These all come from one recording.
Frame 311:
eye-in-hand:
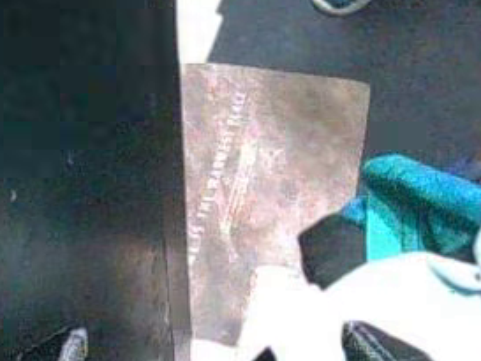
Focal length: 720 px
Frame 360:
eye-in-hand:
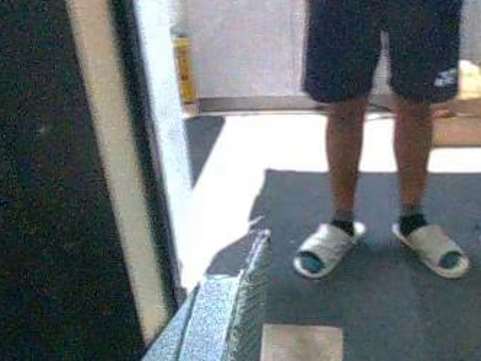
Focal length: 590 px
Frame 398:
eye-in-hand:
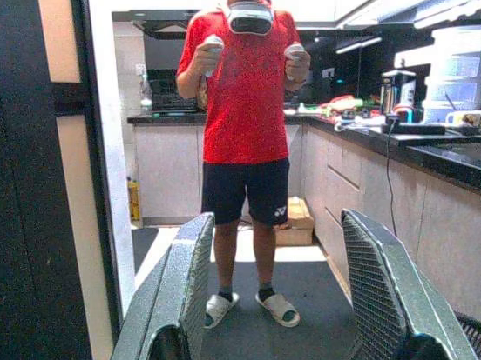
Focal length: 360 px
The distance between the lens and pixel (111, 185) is 111.2 cm.
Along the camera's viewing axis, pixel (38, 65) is 34.8 cm out.
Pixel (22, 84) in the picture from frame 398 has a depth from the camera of 32.7 cm.
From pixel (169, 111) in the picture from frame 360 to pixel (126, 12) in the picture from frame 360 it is 24.1 cm.
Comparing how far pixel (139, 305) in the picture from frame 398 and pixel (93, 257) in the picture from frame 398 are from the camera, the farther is pixel (93, 257) in the picture from frame 398.
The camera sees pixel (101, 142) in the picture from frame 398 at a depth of 104.1 cm.
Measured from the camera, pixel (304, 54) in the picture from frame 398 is 115.9 cm away.
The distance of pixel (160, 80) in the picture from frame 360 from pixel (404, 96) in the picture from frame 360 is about 52.0 cm.
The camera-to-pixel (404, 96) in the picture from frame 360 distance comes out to 124.8 cm.
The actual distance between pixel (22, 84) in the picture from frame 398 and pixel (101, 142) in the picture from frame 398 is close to 74.4 cm.
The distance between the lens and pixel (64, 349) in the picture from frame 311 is 9.7 cm.
